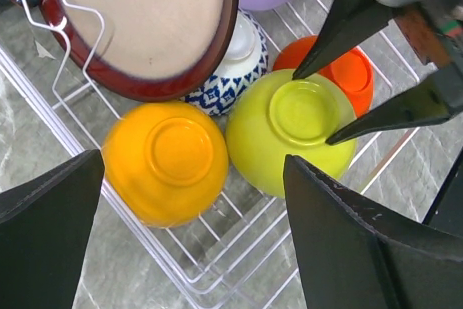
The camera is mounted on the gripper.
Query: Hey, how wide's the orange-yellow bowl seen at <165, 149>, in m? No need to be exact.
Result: It's about 0.09 m across.
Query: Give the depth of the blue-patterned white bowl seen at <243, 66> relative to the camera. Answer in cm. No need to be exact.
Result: 34 cm or so.
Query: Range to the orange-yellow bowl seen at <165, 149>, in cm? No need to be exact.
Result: 29 cm or so.
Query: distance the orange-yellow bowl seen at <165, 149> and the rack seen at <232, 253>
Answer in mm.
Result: My estimate is 141 mm.
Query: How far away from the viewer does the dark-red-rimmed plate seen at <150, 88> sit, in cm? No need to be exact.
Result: Approximately 33 cm.
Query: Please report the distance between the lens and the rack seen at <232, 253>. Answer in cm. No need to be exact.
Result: That's 37 cm.
